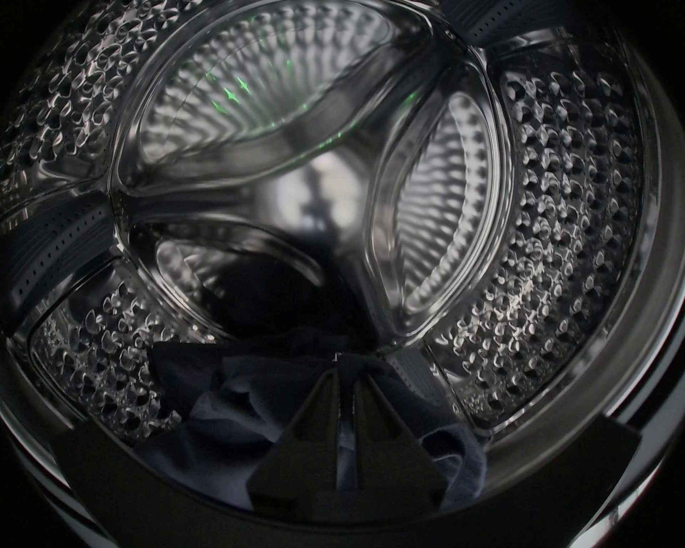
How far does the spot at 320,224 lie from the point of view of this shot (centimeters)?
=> 16.3
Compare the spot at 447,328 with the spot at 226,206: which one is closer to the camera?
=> spot at 226,206
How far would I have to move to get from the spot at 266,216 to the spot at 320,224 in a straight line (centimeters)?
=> 4.9
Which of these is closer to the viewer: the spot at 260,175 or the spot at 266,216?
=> spot at 260,175
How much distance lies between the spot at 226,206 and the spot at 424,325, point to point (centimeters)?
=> 31.1
